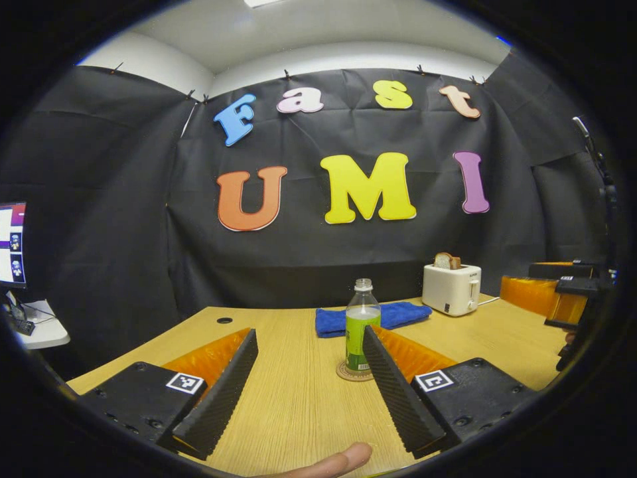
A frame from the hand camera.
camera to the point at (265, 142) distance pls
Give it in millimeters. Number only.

797

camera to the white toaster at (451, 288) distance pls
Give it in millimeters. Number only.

511

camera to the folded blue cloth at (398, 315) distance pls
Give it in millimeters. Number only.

525

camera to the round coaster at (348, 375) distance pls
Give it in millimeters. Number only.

293

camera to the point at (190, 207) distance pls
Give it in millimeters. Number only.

738

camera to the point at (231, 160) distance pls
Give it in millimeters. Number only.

793

